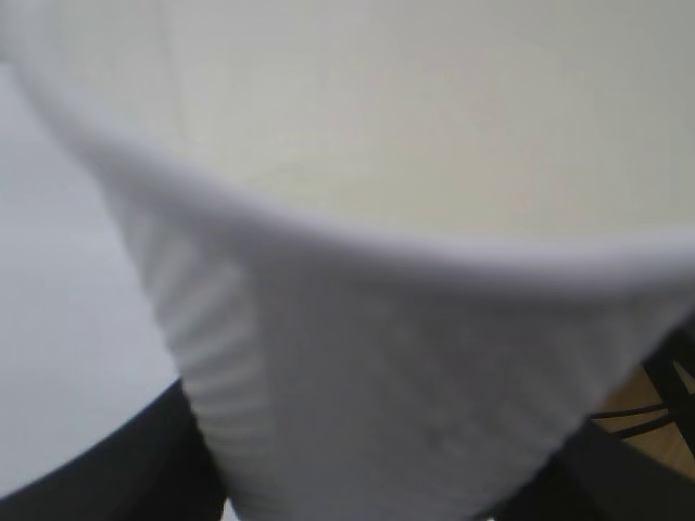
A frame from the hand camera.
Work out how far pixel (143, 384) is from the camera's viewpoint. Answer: Its depth is about 26.7 cm.
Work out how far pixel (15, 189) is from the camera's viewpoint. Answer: Its depth is about 38.2 cm.
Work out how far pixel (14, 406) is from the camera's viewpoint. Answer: Its depth is about 25.3 cm.
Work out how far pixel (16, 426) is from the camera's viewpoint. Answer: Its depth is about 24.5 cm.
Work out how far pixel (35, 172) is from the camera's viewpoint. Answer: Its depth is about 40.1 cm.
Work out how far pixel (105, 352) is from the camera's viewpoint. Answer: Its depth is about 28.1 cm.
